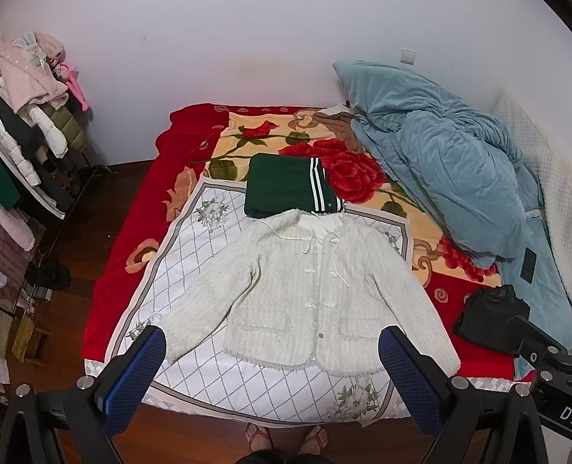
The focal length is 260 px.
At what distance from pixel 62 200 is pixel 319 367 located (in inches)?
65.02

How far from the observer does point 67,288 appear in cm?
116.3

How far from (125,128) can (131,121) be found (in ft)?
0.311

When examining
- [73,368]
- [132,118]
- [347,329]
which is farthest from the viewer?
[132,118]

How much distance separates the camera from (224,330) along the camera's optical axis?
2.161 ft

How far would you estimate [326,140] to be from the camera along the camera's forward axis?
3.829 feet

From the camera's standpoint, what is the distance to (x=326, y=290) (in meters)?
0.715

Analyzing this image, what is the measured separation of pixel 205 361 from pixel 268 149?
897 millimetres

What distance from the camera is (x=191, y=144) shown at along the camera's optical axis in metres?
1.145

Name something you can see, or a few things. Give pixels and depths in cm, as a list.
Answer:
- white diamond-patterned cloth (252, 383): 57.2 cm

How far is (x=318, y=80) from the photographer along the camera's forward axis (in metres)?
1.221

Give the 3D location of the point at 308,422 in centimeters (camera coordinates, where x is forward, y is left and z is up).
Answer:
(55.3, -7.0, -50.5)

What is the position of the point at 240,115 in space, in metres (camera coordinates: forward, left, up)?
(1.295, 0.237, 0.641)

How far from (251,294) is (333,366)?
30.6cm

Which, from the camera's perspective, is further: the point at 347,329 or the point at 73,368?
the point at 73,368

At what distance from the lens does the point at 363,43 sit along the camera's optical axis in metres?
1.008

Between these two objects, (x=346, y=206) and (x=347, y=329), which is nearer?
(x=347, y=329)

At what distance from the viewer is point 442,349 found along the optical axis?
58.4 centimetres
